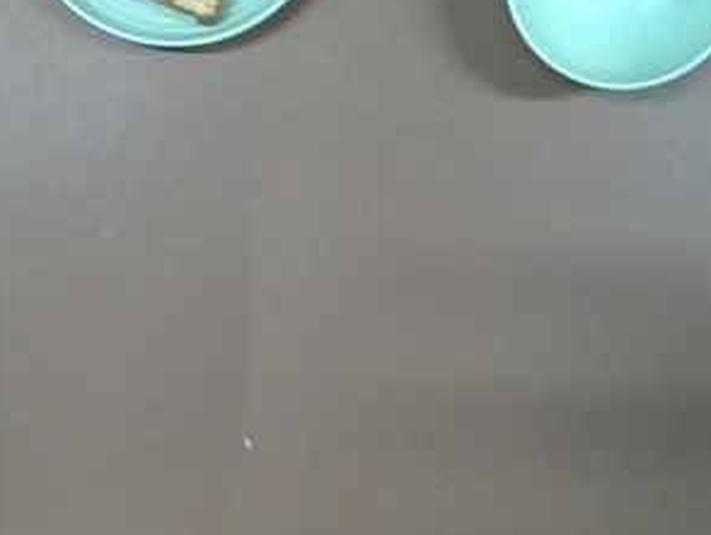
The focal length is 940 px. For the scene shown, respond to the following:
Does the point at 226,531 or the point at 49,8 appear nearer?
the point at 49,8

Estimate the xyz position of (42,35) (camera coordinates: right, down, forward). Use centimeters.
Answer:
(-20.0, -14.8, 57.9)

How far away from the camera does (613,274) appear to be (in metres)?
0.618

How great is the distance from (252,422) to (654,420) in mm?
259

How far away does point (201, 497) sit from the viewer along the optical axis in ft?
2.028

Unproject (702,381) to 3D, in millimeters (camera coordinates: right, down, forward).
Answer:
(219, 73, 629)

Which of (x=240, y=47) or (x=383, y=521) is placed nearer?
(x=240, y=47)

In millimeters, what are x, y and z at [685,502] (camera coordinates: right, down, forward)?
(212, 153, 638)

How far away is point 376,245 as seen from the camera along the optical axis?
60.7 cm

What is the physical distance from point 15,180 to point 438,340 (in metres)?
0.293

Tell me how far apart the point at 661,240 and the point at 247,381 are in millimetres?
276

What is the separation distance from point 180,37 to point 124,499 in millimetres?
305

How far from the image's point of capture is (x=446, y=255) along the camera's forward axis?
61.0cm

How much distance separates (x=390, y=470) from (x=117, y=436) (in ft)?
0.599

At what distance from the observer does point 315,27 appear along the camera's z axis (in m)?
0.590

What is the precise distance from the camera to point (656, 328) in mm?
624

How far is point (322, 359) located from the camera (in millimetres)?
613

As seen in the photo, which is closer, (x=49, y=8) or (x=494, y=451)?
(x=49, y=8)

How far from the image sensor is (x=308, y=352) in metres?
0.612

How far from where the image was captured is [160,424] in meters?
0.611

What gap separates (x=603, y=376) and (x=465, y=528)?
5.27 inches
